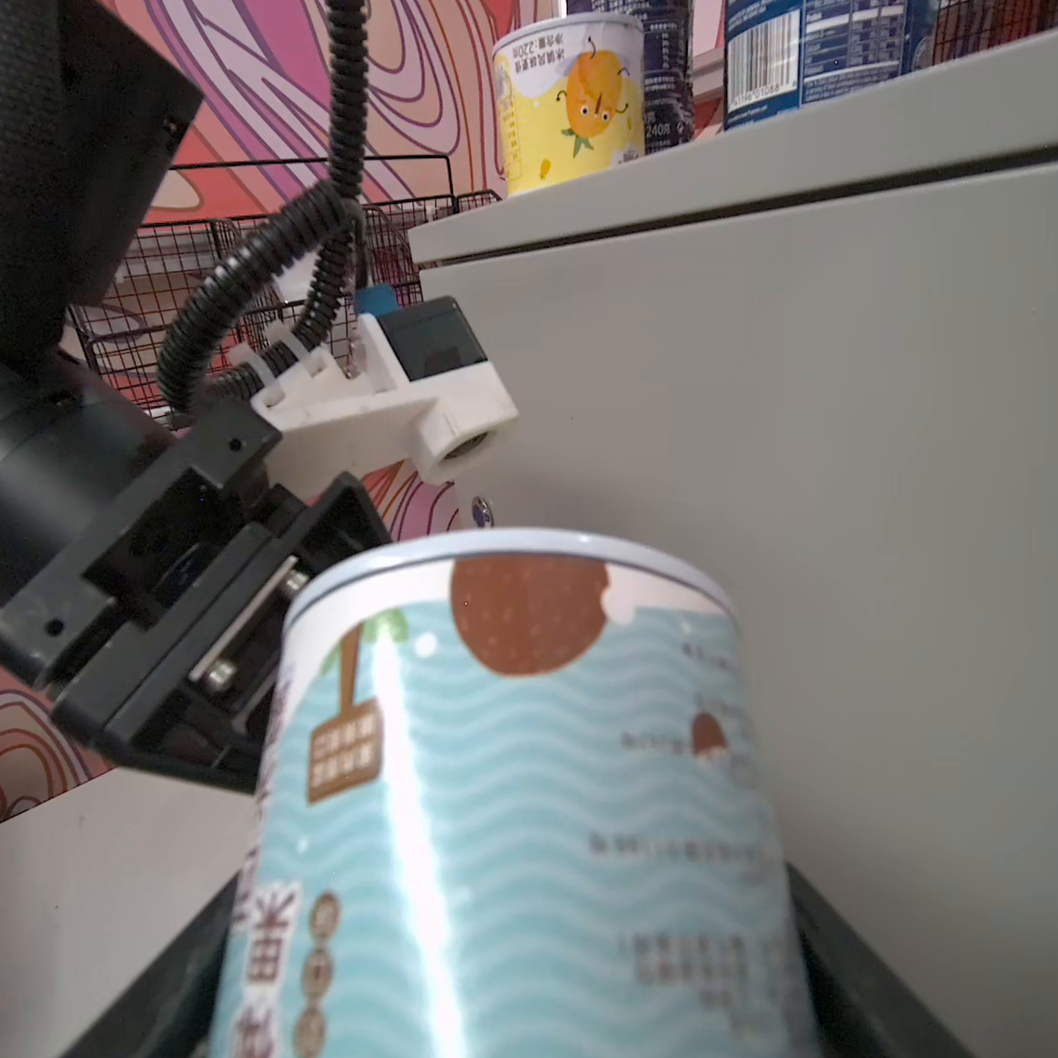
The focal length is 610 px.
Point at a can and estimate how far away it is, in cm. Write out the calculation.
Pixel: (566, 70)
Edge pixels: (497, 109), (642, 94)
Apparent size = √((642 - 497)² + (109 - 94)²) = 146 px
True size ≈ 7.0 cm
Distance = focal length × true size / apparent size = 610 × 7.0 / 146 = 29.2 cm
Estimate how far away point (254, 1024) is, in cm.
6.2
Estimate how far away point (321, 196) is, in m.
0.136
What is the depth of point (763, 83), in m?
0.259
